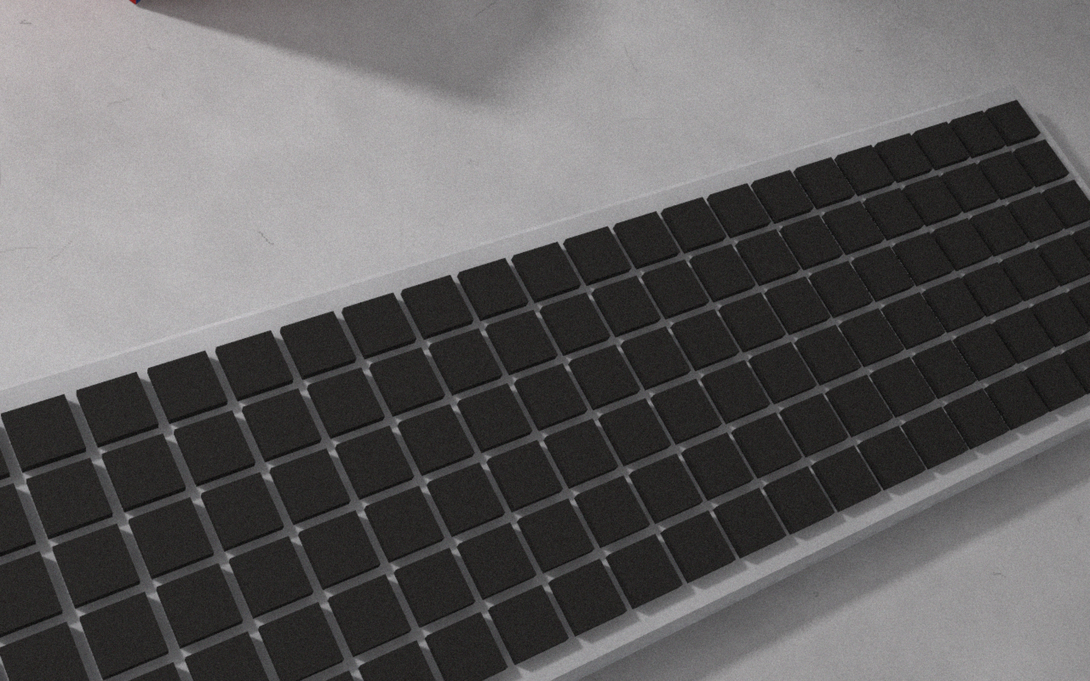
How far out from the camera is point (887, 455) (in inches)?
16.23

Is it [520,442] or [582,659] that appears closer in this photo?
[582,659]

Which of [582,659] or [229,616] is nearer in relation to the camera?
[229,616]

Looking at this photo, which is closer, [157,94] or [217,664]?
[217,664]

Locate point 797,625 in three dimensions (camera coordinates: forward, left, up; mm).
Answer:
(395, -75, -84)

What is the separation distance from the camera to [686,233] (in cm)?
43.0

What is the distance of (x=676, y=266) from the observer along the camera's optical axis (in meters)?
0.42

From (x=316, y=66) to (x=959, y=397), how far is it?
23.7cm

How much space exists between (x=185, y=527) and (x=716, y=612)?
15.4cm

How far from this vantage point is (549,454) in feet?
1.25

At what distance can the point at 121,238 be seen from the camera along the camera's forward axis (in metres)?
0.39

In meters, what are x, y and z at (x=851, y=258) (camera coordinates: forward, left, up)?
(0.450, -0.103, 0.028)

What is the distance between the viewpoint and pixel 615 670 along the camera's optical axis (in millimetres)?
371

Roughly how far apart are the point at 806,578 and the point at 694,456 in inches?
2.09

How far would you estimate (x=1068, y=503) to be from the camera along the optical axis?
1.464ft

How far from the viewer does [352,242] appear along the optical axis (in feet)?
1.35

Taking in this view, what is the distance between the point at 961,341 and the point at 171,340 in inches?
9.96

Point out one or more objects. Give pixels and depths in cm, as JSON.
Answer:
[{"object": "keyboard", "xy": [558, 422], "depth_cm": 38.5}]
